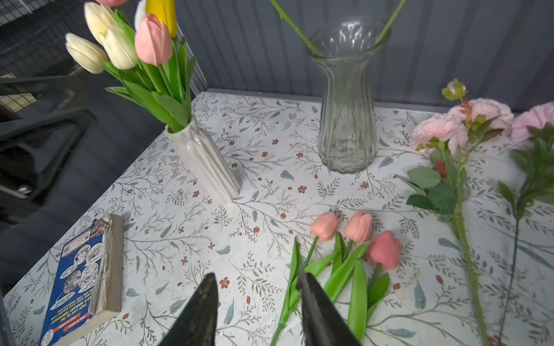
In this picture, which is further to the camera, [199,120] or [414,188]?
[199,120]

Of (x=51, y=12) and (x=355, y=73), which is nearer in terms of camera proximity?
(x=355, y=73)

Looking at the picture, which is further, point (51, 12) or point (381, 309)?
point (51, 12)

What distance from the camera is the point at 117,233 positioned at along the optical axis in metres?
0.435

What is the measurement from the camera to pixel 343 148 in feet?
1.166

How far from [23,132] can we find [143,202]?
415 mm

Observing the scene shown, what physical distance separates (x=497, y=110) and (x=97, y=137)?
838 millimetres

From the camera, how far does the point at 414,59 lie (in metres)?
0.406

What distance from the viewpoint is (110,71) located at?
254mm

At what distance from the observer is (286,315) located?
0.958ft

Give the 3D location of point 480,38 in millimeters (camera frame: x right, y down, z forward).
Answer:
(314, -195, 346)

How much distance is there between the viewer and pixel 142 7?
22.9cm

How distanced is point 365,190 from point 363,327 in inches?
7.58

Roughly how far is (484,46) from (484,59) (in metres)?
0.020

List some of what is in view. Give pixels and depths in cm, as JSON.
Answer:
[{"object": "blue book", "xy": [78, 273], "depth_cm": 38.4}, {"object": "white ribbed vase", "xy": [203, 161], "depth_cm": 34.0}]

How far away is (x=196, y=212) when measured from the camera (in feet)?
1.443

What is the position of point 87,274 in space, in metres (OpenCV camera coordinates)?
(-0.356, 0.178, 0.377)

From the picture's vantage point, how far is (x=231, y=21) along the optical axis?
1.700 ft
